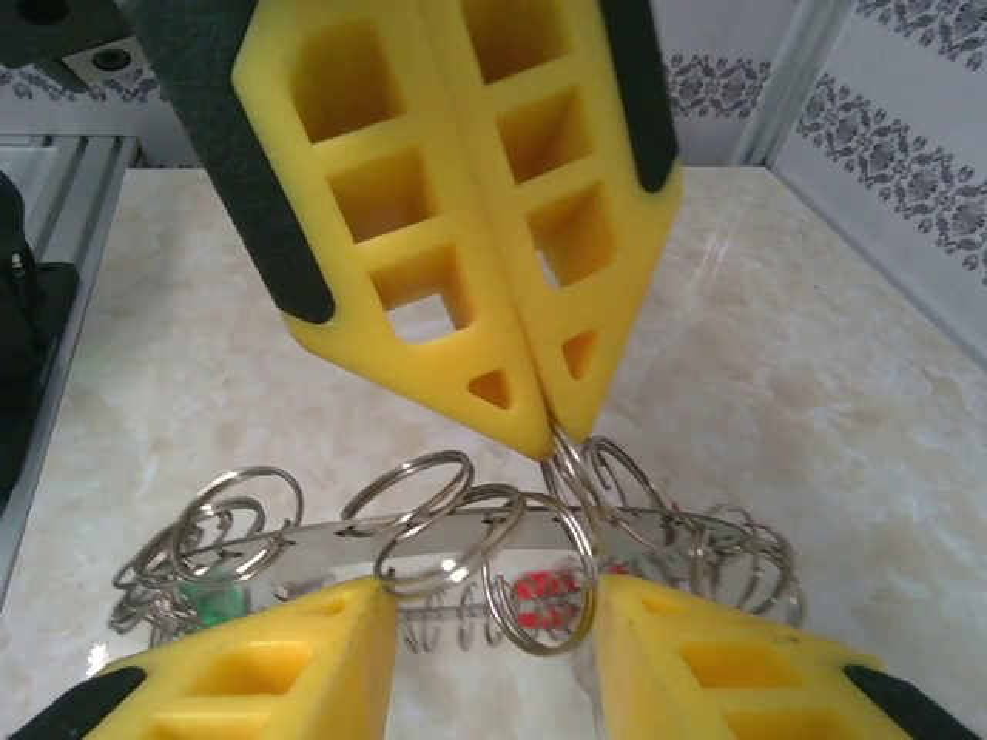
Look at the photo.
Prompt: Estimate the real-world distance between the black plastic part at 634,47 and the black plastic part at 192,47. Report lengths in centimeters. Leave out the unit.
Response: 4.6

